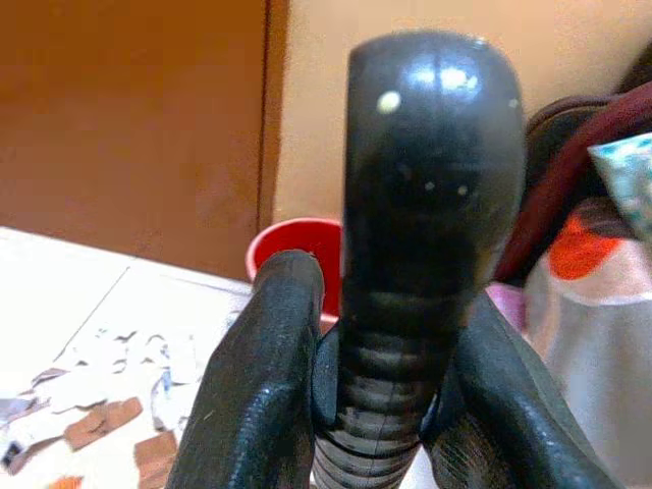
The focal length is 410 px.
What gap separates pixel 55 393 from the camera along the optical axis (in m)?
0.83

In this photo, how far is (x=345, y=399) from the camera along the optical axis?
6.8 cm

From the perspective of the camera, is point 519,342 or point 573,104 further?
point 573,104

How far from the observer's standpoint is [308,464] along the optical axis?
0.223 ft

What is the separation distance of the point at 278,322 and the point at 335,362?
0.040 ft

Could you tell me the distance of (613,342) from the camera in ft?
1.55

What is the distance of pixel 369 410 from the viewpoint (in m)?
0.07

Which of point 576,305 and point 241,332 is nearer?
point 241,332

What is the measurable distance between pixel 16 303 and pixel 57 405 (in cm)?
31.8

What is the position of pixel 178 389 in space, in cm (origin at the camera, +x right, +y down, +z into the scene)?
(-30.6, 31.8, 86.7)

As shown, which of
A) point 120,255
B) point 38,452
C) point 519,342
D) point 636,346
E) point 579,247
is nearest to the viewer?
point 519,342

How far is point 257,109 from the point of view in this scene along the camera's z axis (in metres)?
0.79

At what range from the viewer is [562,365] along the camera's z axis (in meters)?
0.54

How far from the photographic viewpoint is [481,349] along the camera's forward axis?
0.06 metres

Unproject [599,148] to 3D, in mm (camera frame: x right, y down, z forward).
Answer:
(376, -123, 566)

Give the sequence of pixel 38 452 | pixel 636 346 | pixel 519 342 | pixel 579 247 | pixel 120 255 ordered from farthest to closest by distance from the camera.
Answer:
pixel 120 255 → pixel 38 452 → pixel 579 247 → pixel 636 346 → pixel 519 342

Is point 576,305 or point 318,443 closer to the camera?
point 318,443

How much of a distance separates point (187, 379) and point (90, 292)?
0.36 meters

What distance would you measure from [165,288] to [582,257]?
919 millimetres

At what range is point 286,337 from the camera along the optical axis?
6.3 cm

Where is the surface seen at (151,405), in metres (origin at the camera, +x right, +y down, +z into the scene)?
(-0.352, 0.341, 0.838)

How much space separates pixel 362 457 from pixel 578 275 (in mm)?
587

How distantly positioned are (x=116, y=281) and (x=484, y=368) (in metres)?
1.15
